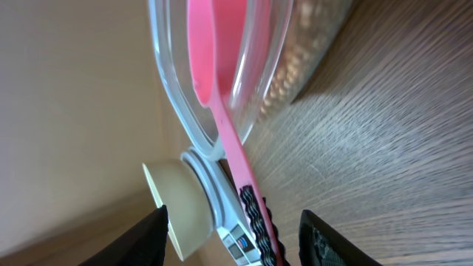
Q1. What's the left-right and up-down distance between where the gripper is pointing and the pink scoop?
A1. left by 0.3 inches and up by 2.9 inches

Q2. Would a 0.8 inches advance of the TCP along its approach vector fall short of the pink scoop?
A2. yes

